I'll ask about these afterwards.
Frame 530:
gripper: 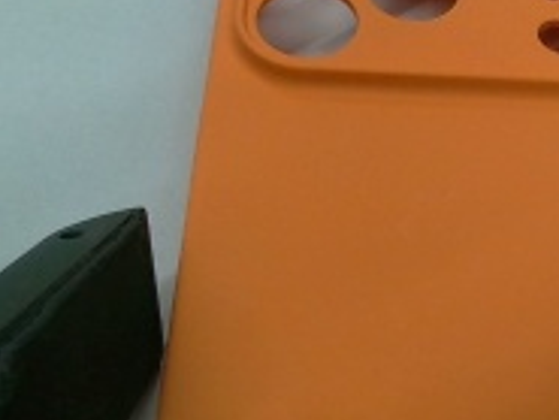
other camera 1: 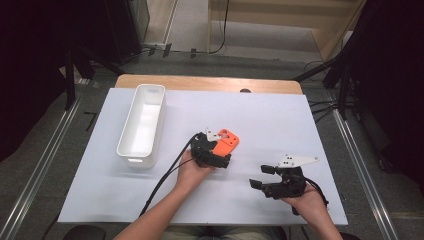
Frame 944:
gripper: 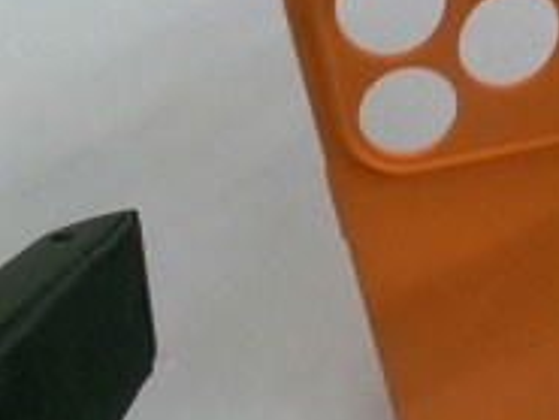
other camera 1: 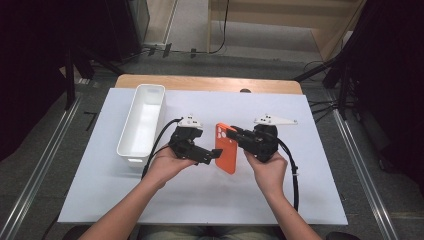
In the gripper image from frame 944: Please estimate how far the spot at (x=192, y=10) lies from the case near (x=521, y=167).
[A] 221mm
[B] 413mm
A
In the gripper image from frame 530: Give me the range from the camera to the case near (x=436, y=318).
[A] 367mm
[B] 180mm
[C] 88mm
C
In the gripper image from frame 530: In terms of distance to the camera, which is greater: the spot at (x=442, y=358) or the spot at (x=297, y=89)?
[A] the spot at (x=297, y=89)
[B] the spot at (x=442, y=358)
A
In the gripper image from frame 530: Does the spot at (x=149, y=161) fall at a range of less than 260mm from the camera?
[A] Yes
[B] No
A
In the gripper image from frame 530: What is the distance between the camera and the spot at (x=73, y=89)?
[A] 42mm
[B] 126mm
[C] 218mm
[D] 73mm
B
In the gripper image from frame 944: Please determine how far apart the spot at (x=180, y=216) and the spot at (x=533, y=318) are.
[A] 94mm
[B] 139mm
B
